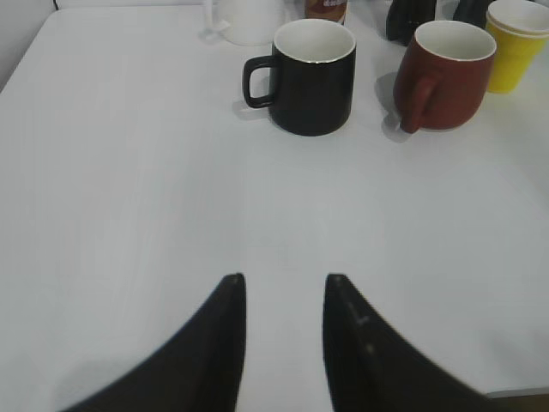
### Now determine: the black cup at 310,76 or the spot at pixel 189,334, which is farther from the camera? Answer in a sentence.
Depth comparison of the black cup at 310,76 and the spot at pixel 189,334: the farther is the black cup at 310,76.

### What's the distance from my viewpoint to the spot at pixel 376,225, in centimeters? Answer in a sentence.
From the lens, the spot at pixel 376,225 is about 35.8 centimeters away.

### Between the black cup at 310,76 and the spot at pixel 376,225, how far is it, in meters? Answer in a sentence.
The black cup at 310,76 lies at a distance from the spot at pixel 376,225 of about 0.146 meters.

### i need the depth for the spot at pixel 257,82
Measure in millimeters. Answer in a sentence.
The distance between the lens and the spot at pixel 257,82 is 500 millimeters.

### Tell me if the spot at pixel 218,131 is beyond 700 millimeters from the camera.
no

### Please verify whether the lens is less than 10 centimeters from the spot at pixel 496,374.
no

